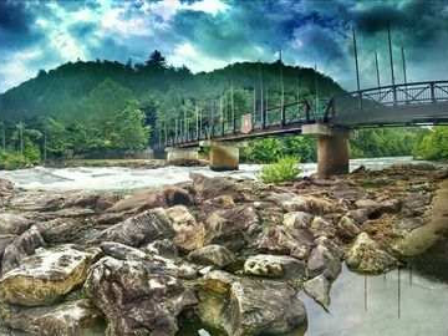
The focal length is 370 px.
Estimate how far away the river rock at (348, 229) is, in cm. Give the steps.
Edges: (339, 217), (357, 236)
Real size ≈ 28.4 cm
Size in the image = √((357 - 339)² + (236 - 217)²) = 26 px
Depth = focal length · real size / size in the image = 370 · 28.4 / 26 = 404.2 cm
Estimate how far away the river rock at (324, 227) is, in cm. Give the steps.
Edges: (310, 227), (334, 227)
Real size ≈ 25.7 cm
Size in the image = 334 - 310 = 24 px
Depth = focal length · real size / size in the image = 370 · 25.7 / 24 = 396.2 cm
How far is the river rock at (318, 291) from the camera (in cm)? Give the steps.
Edges: (303, 282), (329, 305)
Real size ≈ 27.4 cm
Size in the image = √((329 - 303)² + (305 - 282)²) = 35 px
Depth = focal length · real size / size in the image = 370 · 27.4 / 35 = 289.7 cm
